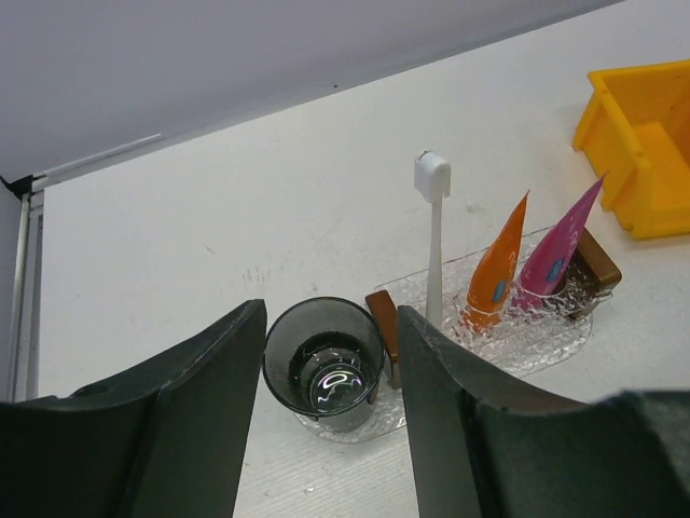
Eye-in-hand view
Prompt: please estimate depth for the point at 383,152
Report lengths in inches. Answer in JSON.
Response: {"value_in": 20.6}

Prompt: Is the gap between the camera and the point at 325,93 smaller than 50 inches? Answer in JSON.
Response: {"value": true}

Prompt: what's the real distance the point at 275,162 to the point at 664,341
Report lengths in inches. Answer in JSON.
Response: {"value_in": 17.6}

